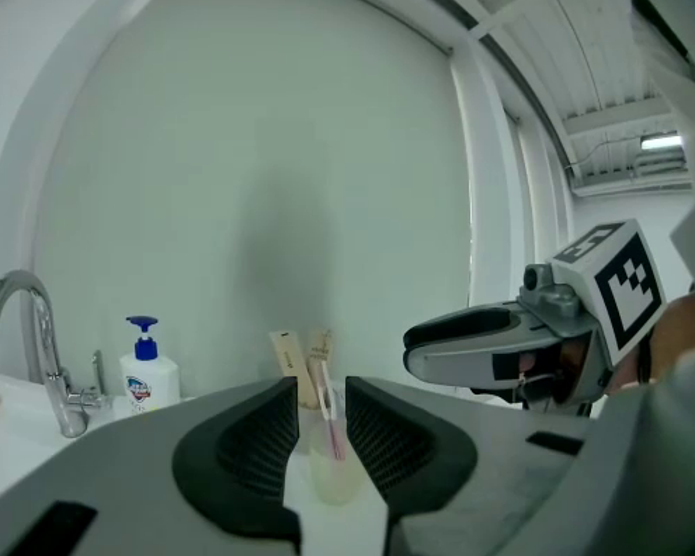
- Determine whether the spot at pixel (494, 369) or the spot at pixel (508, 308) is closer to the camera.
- The spot at pixel (494, 369)
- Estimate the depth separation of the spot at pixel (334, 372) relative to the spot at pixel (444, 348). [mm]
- 428 mm
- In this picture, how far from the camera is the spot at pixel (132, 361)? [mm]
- 186 mm
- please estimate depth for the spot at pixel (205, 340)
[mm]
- 403 mm
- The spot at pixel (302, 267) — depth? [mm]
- 517 mm
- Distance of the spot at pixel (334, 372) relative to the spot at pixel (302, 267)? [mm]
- 305 mm
